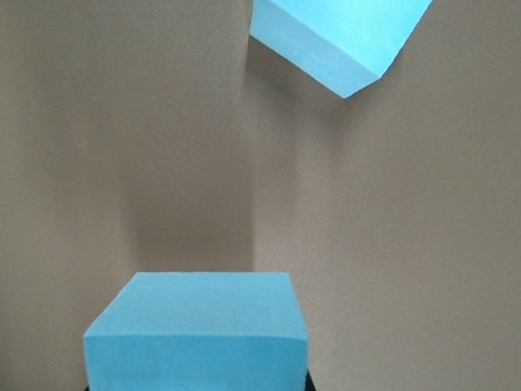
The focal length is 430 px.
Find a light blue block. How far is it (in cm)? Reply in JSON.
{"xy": [197, 354], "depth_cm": 11.4}
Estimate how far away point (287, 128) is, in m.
0.231
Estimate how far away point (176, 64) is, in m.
0.226
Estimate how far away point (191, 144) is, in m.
0.232
